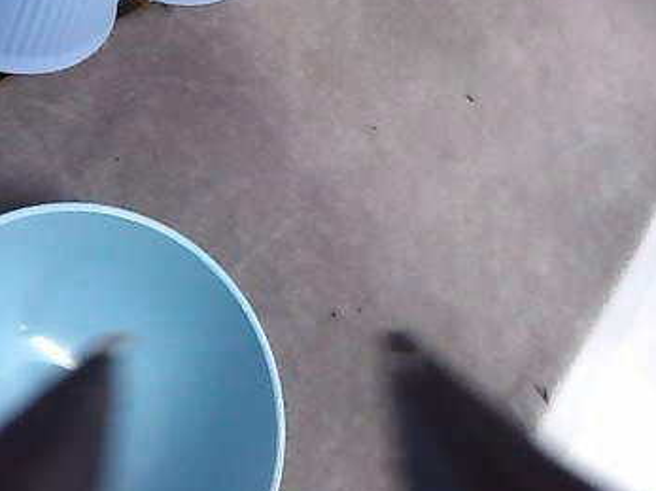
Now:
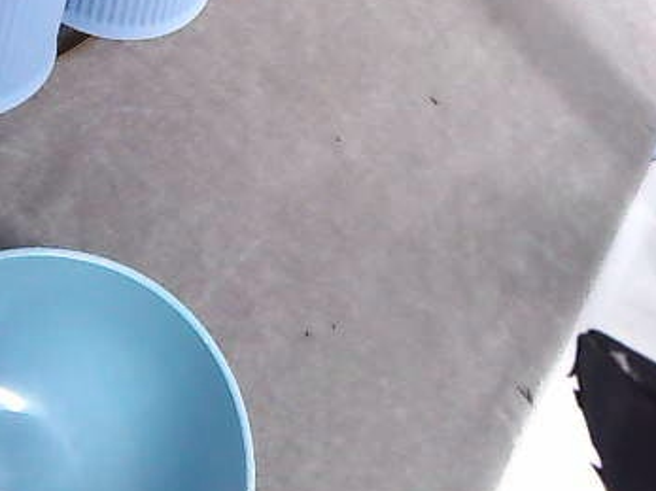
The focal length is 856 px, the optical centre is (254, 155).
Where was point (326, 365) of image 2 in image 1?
[350, 347]
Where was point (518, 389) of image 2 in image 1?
[535, 388]
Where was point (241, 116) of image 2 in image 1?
[281, 96]
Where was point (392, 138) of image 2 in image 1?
[427, 131]
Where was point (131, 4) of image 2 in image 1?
out of view
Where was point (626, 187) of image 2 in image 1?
[652, 199]
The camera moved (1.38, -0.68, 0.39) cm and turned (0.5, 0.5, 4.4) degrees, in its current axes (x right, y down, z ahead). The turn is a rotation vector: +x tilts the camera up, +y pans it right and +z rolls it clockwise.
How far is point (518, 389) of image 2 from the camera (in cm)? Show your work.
Same point in image 1: (535, 388)
Lens distortion: small
Without the rotation = (535, 388) rotated by (-0.5, -0.5, -4.4) degrees = (545, 373)
Shift in x = 545 - 518 = 27 px
Pixels from centre = 545 - 254 = 291 px
Depth = (focal length * move right - pixels from centre * move ahead) / shift = (856 * 1.38 - 291 * 0.39) / 27 = (1181.28 - 113.49) / 27 = 1067.79 / 27 = 39.5 cm
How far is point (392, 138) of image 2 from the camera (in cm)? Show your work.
Same point in image 1: (427, 131)
Lens distortion: small
Without the rotation = (427, 131) rotated by (-0.5, -0.5, -4.4) degrees = (417, 126)
Shift in x = 417 - 392 = 25 px
Pixels from centre = 417 - 254 = 163 px
Depth = (focal length * move right - pixels from centre * move ahead) / shift = (856 * 1.38 - 163 * 0.39) / 25 = (1181.28 - 63.57) / 25 = 1117.71 / 25 = 44.7 cm
